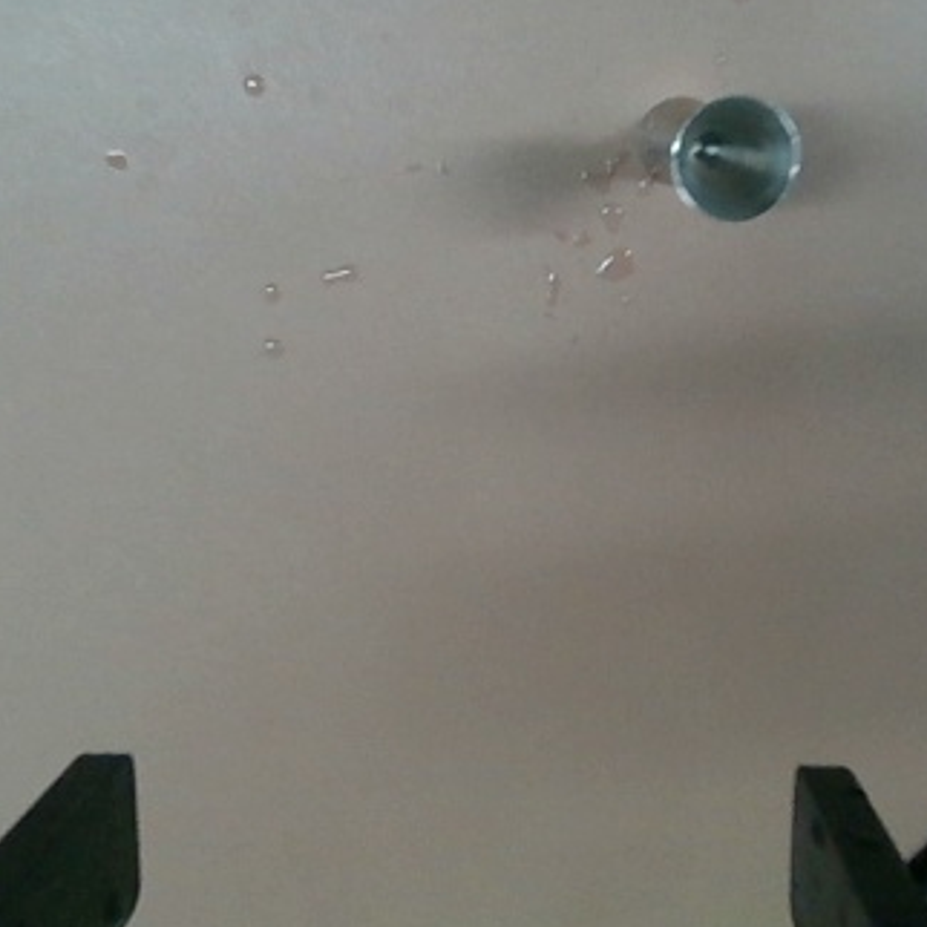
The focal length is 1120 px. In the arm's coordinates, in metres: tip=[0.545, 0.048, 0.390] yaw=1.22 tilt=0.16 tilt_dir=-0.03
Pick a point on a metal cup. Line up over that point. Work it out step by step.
Metal cup: pixel (729, 154)
Spot straight below the gripper: (473, 332)
Offset right in the image ≈ 0.102 m
Offset up in the image ≈ 0.087 m
Image right, in the arm's axes = (cos(yaw), sin(yaw)) = (cos(1.22), sin(1.22)) = (0.344, 0.939)
Image up, in the arm's axes = (-sin(yaw), cos(yaw)) = (-0.939, 0.344)
Move = offset right × image right + offset up × image up = 0.102 × (0.344, 0.939) + 0.087 × (-0.939, 0.344) = (-0.047, 0.126) m
Target = tip + move = (0.545, 0.048) + (-0.047, 0.126) = (0.498, 0.174) m
Length of the move = √((-0.047)² + 0.126²) = 0.134 m
Lined up already (within 0.02 m)? 0.134 ≥ 0.02, so no
